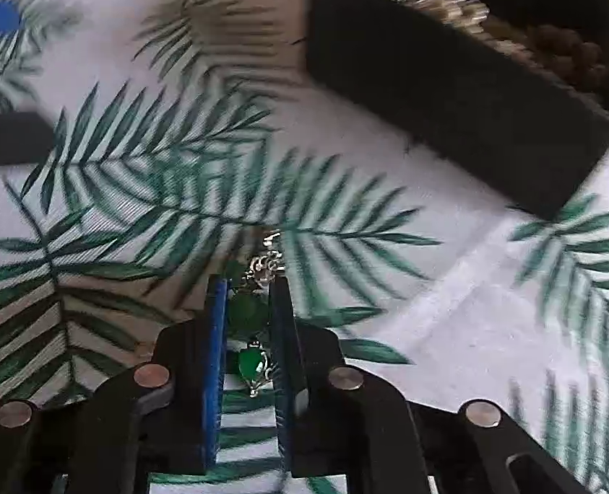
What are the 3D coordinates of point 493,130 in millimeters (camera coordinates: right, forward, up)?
(68, 144, 39)

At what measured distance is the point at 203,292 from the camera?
0.451 ft

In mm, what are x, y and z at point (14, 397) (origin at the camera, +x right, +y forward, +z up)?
(-87, 112, -51)

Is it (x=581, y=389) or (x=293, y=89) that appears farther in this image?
(x=293, y=89)

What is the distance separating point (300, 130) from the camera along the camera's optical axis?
173mm

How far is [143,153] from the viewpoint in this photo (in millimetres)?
161

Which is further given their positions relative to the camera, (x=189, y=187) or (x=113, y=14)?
(x=113, y=14)

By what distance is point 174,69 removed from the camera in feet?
0.612

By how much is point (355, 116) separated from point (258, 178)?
0.169 feet

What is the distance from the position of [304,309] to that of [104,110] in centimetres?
12.1

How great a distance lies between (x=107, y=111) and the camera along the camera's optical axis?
0.172 metres

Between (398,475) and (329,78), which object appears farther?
(329,78)

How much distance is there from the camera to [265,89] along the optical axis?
0.602 ft

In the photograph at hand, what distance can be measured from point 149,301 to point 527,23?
230mm

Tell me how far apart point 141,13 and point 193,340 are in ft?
0.661

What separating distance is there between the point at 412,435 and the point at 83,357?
100 mm

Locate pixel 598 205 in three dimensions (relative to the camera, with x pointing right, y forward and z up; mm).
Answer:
(131, 165, 13)

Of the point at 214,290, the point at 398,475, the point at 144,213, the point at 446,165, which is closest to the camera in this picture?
the point at 398,475

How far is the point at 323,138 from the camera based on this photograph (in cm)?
17.1

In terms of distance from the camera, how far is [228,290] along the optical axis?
11.8 centimetres

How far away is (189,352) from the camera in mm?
90

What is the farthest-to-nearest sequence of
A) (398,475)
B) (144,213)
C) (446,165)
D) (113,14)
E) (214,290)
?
1. (113,14)
2. (446,165)
3. (144,213)
4. (214,290)
5. (398,475)

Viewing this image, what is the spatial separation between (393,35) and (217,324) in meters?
0.113
